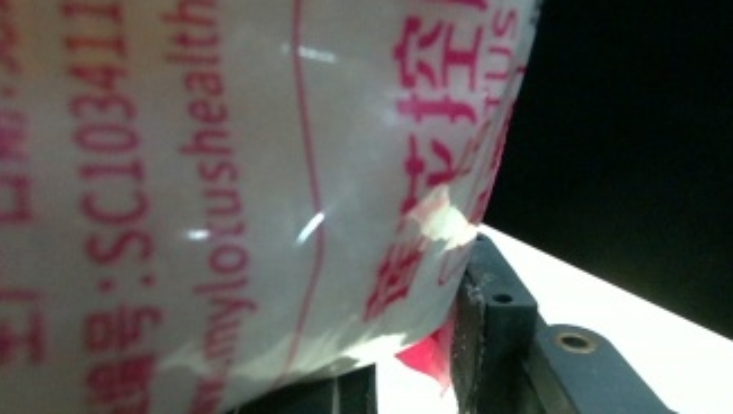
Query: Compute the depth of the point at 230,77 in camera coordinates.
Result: Around 44 mm
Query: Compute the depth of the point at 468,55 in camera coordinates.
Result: Around 57 mm
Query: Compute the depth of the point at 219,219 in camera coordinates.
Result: Around 47 mm
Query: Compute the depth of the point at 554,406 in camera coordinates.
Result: Around 65 mm
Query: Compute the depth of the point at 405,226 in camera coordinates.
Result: Around 61 mm
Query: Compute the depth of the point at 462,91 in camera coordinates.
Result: Around 58 mm
